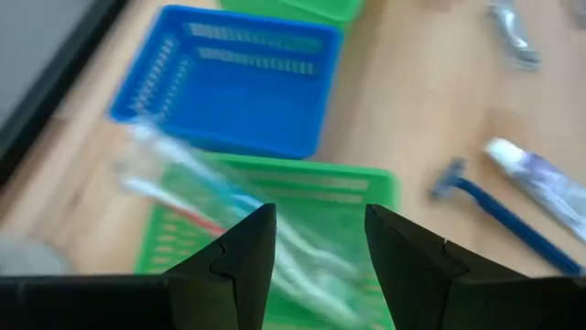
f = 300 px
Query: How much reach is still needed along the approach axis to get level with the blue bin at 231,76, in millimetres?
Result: 198 mm.
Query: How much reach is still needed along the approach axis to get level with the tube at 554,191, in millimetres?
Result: 105 mm.
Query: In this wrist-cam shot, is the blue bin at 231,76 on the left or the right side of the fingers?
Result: The blue bin at 231,76? left.
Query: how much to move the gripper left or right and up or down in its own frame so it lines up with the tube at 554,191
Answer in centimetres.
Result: To line the gripper up with the tube at 554,191 in its own frame, it should move 18.3 cm to the right and 3.6 cm down.
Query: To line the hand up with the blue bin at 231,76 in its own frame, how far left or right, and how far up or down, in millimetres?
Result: The gripper should go 72 mm to the left and 41 mm up.
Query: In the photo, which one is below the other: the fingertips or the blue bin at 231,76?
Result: The fingertips appear below the blue bin at 231,76 in the photo.
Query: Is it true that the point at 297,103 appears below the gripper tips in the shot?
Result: No.
